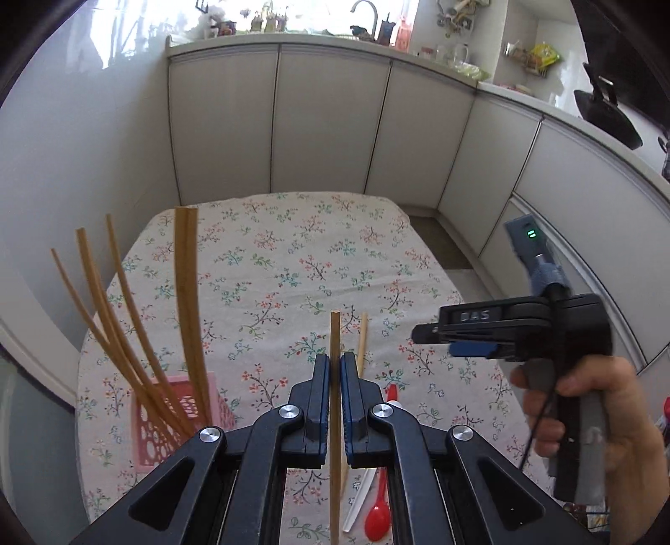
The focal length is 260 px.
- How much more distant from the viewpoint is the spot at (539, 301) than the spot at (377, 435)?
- around 2.0in
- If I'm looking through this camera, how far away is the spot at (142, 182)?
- around 22.1in
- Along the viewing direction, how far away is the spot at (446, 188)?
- around 42.6in
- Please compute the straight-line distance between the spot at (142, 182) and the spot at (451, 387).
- around 35.8in
